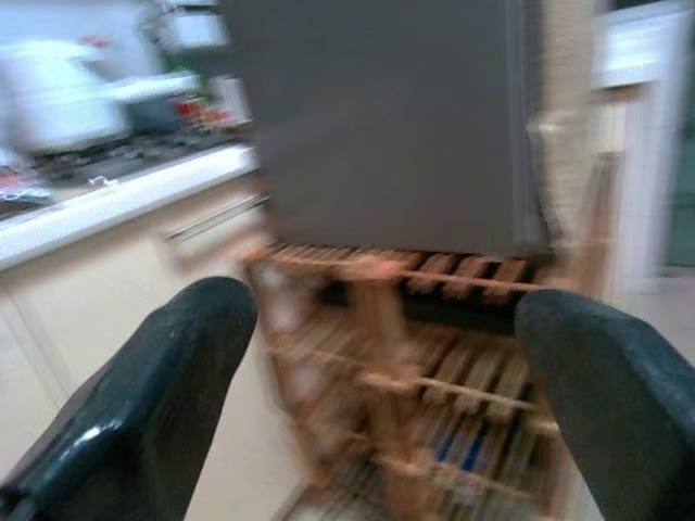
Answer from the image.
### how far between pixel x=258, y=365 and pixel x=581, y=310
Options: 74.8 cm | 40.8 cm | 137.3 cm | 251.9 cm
74.8 cm

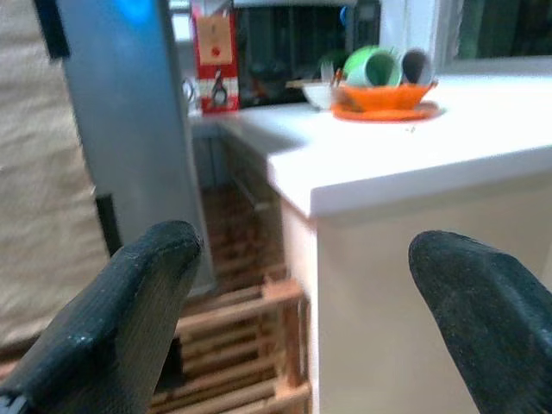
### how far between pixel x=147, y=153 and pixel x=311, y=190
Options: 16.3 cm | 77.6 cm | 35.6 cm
16.3 cm

